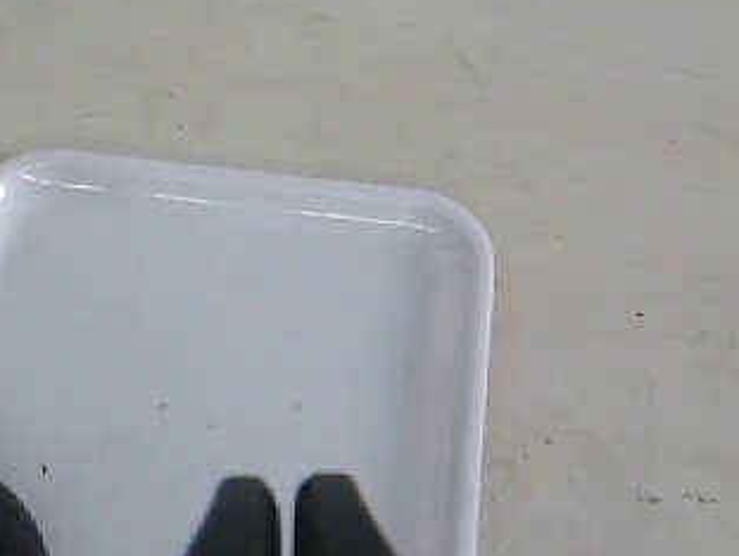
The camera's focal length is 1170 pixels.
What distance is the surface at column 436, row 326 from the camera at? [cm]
41.0 centimeters

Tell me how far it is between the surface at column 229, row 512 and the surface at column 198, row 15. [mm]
412 millimeters

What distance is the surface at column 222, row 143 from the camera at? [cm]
45.4 centimeters

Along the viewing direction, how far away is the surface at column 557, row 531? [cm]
37.3 centimeters

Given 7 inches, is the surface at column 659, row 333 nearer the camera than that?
No

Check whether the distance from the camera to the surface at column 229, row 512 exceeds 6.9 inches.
No

